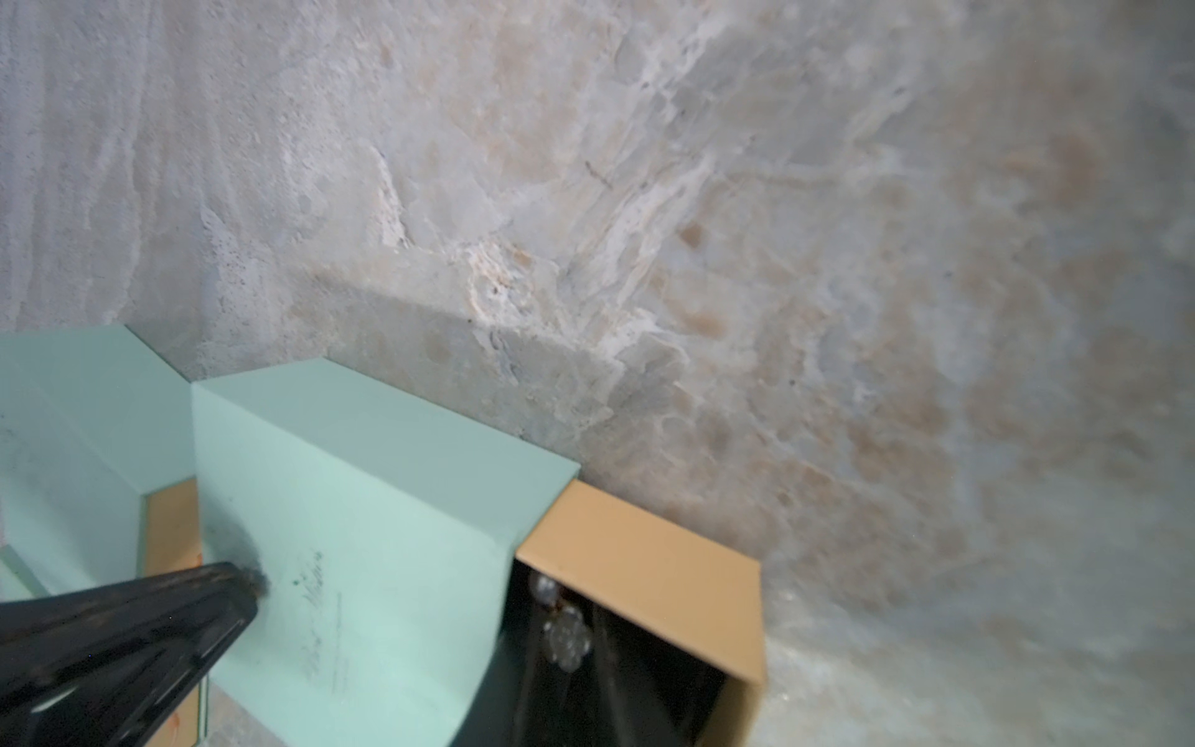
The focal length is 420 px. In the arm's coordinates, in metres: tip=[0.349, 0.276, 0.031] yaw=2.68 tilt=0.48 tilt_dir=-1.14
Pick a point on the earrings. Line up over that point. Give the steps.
Earrings: pixel (565, 635)
Spot straight below the gripper: (574, 612)
Error right in the picture: about 0.000 m
Error up in the picture: about 0.000 m
Picture right, in the arm's axes = (cos(yaw), sin(yaw)) = (cos(2.68), sin(2.68)) = (-0.895, 0.445)
Picture up, in the arm's axes = (-sin(yaw), cos(yaw)) = (-0.445, -0.895)
Move = error right * picture right + error up * picture up = 0.000 * (-0.895, 0.445) + 0.000 * (-0.445, -0.895) = (0.000, 0.000) m
New position = tip + move = (0.349, 0.276) + (0.000, 0.000) = (0.349, 0.276) m
Length of the move = sqrt(0.000^2 + 0.000^2) = 0.000 m
Lined up before moving (within 0.02 m)? 0.000 < 0.02, so yes
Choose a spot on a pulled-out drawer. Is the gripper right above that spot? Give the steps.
Pulled-out drawer: pixel (645, 555)
Spot straight below the gripper: (574, 612)
Error right in the picture: about 0.016 m
Error up in the picture: about 0.019 m
Picture right, in the arm's axes = (cos(yaw), sin(yaw)) = (cos(2.68), sin(2.68)) = (-0.895, 0.445)
Picture up, in the arm's axes = (-sin(yaw), cos(yaw)) = (-0.445, -0.895)
Move = error right * picture right + error up * picture up = 0.016 * (-0.895, 0.445) + 0.019 * (-0.445, -0.895) = (-0.023, -0.010) m
New position = tip + move = (0.349, 0.276) + (-0.023, -0.010) = (0.326, 0.266) m
Length of the move = sqrt((-0.023)^2 + (-0.010)^2) = 0.025 m
Lined up (within 0.02 m)? 0.025 >= 0.02, so no
